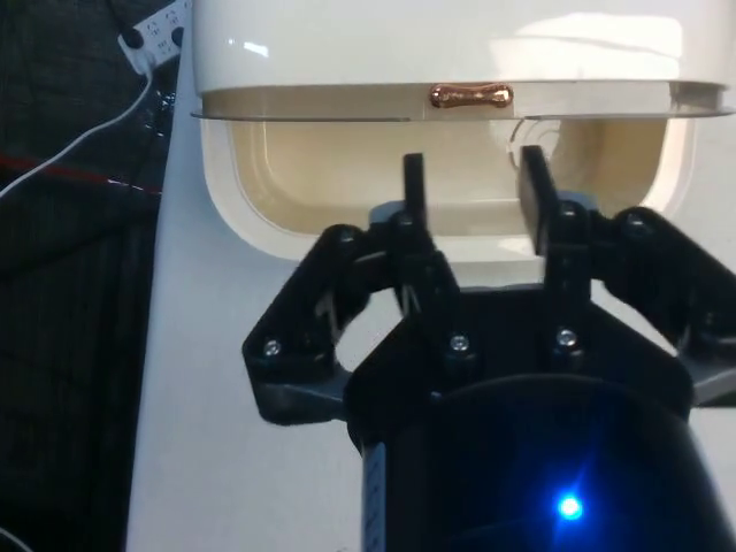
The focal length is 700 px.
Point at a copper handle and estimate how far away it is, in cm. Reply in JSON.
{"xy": [472, 94], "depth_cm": 36.3}
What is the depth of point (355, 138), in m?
0.633
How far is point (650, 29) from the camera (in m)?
0.357
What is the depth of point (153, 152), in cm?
144.8
